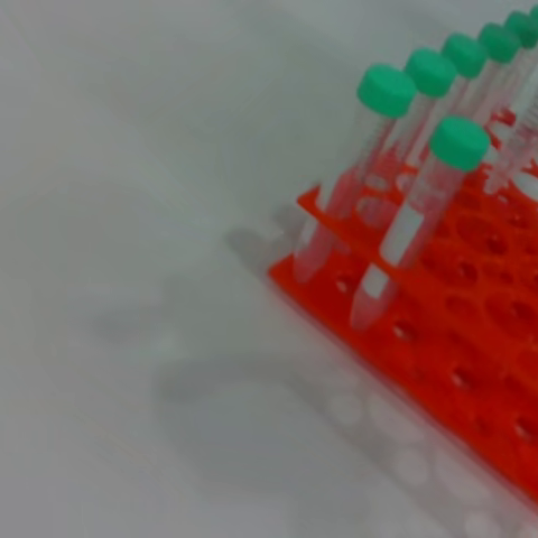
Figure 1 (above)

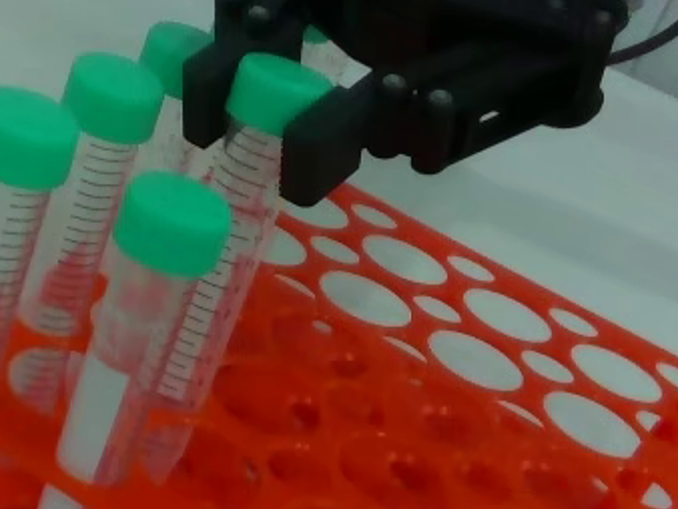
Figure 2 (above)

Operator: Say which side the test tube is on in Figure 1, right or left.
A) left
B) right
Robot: B)
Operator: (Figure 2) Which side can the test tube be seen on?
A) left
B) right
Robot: A)
